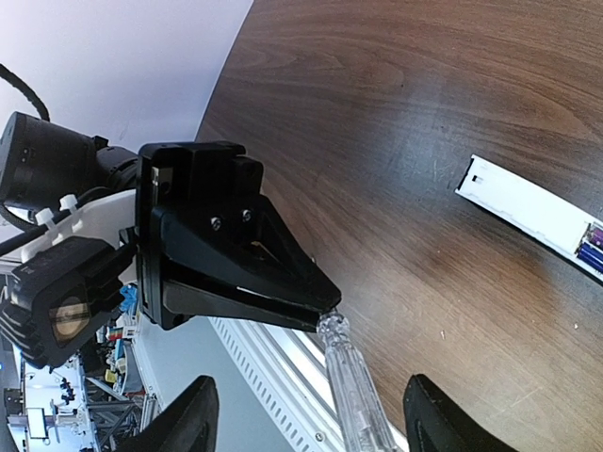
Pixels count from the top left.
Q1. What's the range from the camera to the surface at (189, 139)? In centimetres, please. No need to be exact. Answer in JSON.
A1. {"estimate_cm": 64}

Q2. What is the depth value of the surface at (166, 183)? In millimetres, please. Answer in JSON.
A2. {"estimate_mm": 143}

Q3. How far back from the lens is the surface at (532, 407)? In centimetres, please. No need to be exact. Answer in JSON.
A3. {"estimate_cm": 15}

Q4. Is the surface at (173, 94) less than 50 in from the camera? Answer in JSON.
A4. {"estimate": true}

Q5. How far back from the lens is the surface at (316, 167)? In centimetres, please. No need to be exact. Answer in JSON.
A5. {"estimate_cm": 34}

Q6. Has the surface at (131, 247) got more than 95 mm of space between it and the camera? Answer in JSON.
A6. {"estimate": true}

